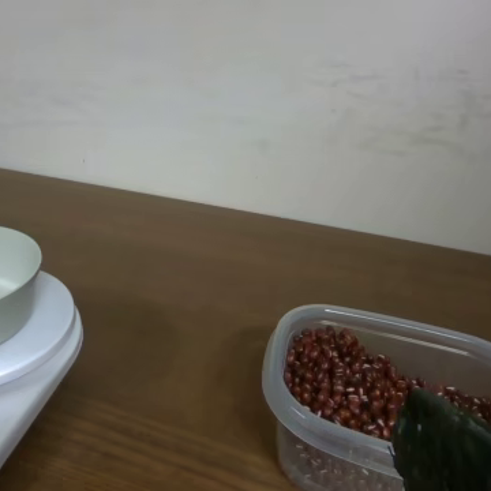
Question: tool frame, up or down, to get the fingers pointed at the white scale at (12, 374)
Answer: down

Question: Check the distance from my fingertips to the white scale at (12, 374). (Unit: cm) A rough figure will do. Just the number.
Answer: 23

